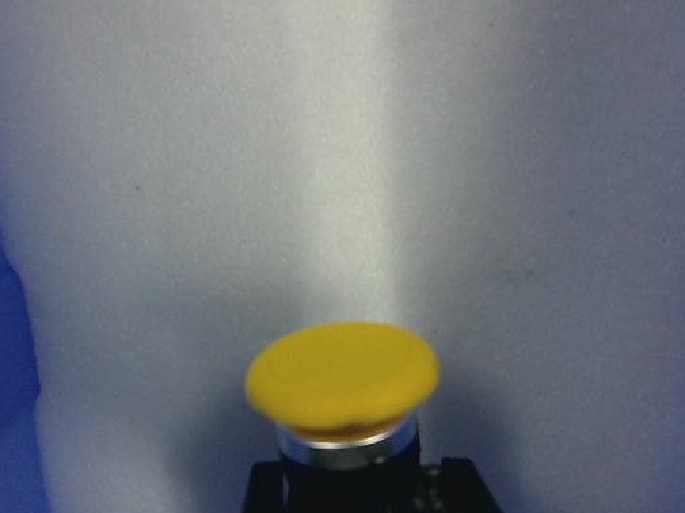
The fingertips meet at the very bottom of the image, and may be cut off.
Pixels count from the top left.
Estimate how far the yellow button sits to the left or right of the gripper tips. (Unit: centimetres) 0.5 cm left
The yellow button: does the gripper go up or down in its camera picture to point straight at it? up
